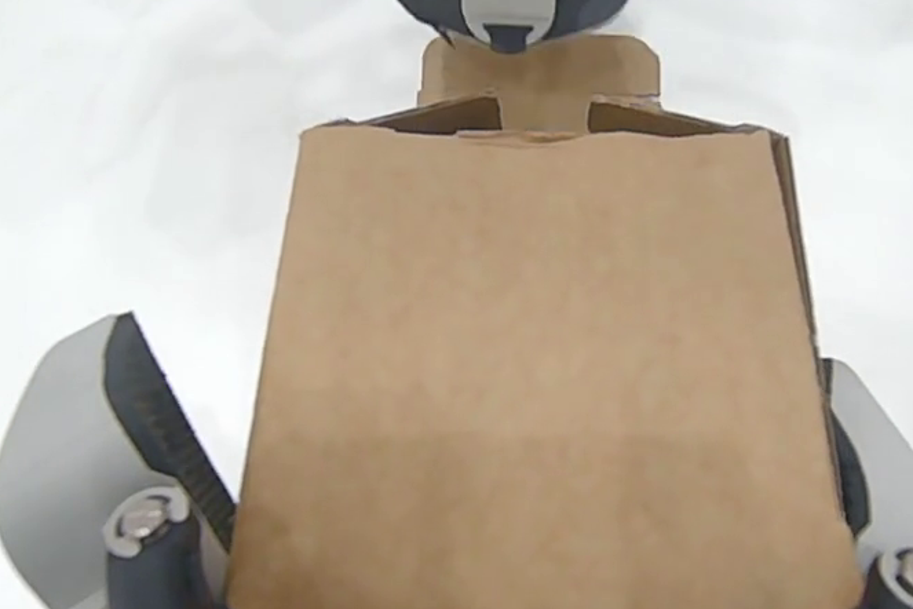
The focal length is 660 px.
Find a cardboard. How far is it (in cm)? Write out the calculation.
Position in the image: (541, 397)
Edges: (263, 363), (817, 367)
Size in pixels = √((817 − 263)² + (367 − 363)²) = 554 px
Actual size ≈ 8.0 cm
Depth = focal length × actual size ÷ size in pixels = 660 × 8.0 ÷ 554 = 9.5 cm
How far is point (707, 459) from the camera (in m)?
0.089
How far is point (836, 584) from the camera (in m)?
0.082
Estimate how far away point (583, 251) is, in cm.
9.9
